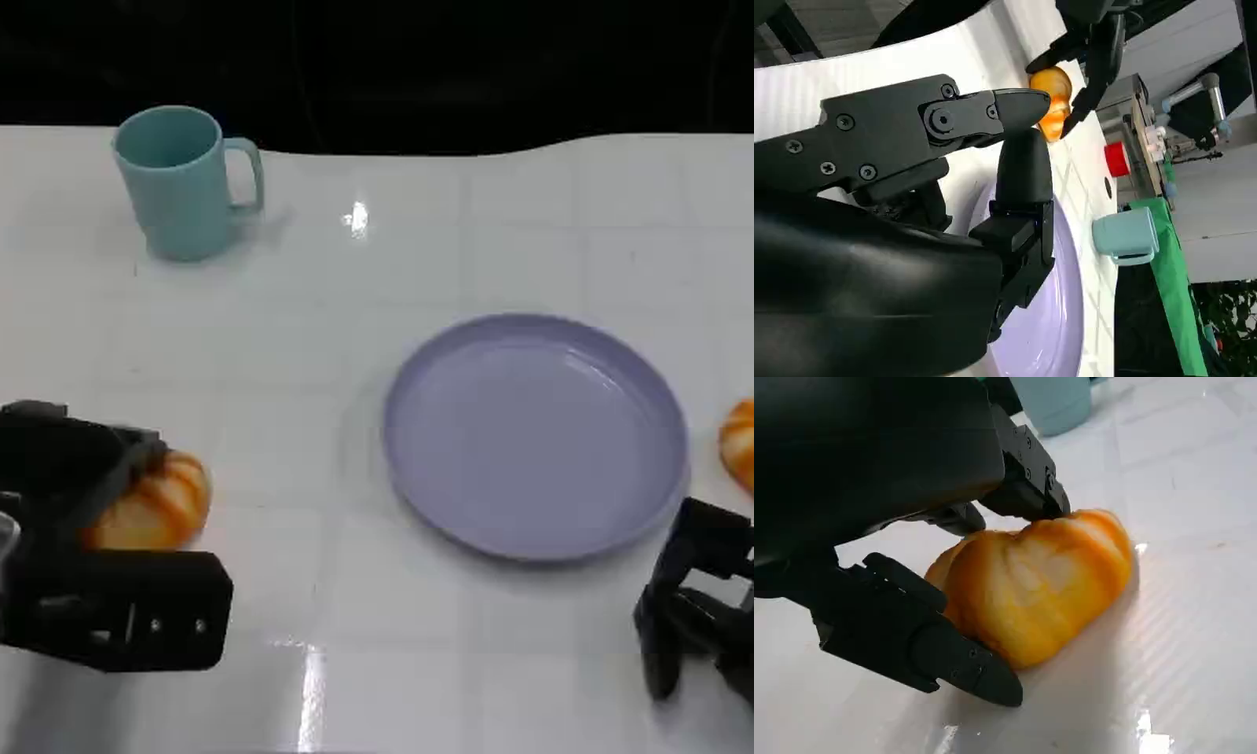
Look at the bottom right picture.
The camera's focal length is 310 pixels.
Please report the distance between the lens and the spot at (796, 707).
About 196 millimeters.
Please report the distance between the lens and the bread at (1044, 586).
About 125 millimeters.
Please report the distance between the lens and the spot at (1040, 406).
About 342 millimeters.
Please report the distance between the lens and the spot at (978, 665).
About 108 millimeters.
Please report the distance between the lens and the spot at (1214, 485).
About 180 millimeters.
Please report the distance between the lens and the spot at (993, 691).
About 114 millimeters.
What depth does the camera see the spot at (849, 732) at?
About 162 millimeters.
